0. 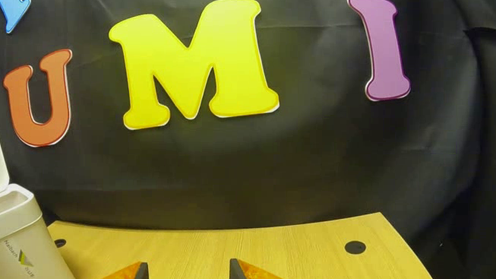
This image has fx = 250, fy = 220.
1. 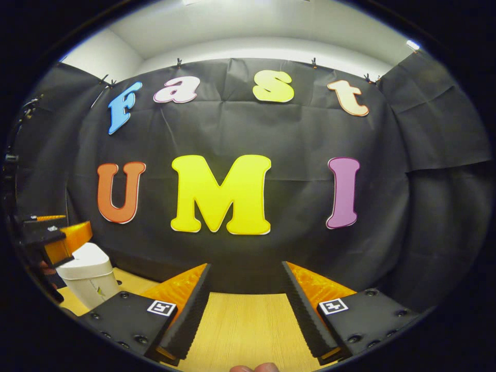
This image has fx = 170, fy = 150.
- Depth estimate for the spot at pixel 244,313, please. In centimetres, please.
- About 45.7 cm.
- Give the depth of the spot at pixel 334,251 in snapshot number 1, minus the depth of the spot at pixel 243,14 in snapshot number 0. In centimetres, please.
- 7.8 cm.
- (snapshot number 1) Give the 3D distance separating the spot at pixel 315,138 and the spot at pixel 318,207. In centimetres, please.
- About 31.1 cm.
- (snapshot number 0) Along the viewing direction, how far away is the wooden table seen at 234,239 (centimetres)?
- About 61.4 cm.
